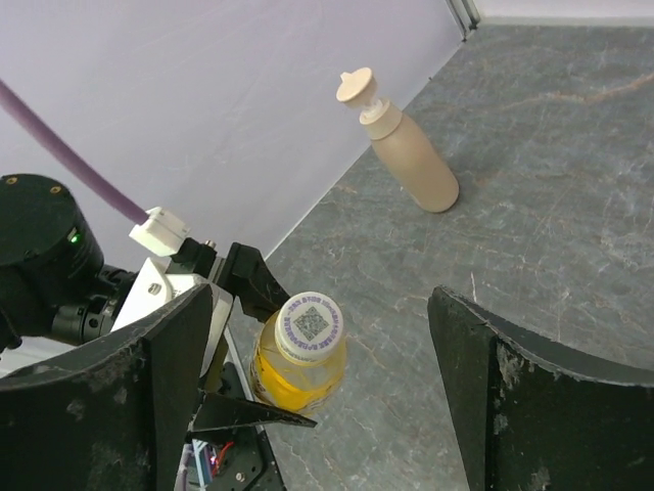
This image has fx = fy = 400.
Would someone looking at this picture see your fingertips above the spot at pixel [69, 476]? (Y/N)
Y.
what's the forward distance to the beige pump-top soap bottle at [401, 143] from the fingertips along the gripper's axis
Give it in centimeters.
Close to 30.4 cm.
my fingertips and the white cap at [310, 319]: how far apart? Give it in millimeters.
29 mm from the fingertips.
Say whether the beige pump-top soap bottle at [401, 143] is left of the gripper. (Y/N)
N
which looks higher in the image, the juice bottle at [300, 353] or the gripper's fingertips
In the image, the gripper's fingertips appear higher than the juice bottle at [300, 353].
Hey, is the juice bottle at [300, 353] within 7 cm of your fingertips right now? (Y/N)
Y
